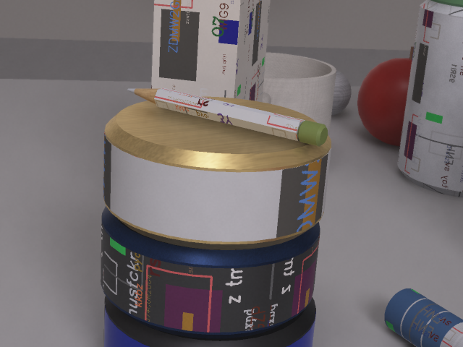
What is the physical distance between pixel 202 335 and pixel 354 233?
0.211 m

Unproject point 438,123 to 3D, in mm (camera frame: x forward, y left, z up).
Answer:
(539, -138, 34)

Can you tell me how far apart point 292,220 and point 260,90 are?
18.9cm

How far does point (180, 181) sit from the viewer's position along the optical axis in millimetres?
268

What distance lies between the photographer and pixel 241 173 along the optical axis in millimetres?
266

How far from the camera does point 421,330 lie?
34.9cm

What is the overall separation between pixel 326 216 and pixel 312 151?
0.225 m

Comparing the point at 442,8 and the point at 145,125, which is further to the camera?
the point at 442,8

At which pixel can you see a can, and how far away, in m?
(211,178), 0.266 m

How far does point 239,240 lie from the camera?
274mm

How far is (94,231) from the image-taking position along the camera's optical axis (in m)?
0.458

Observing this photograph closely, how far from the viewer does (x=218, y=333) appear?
0.285 meters

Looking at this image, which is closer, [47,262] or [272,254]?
[272,254]

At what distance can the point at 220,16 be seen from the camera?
1.200ft

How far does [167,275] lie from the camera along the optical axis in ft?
0.918

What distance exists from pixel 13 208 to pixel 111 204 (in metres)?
0.209

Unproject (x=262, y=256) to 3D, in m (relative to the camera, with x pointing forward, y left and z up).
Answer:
(0.282, -0.011, -0.029)

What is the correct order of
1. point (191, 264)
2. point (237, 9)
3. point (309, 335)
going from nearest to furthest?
1. point (191, 264)
2. point (309, 335)
3. point (237, 9)
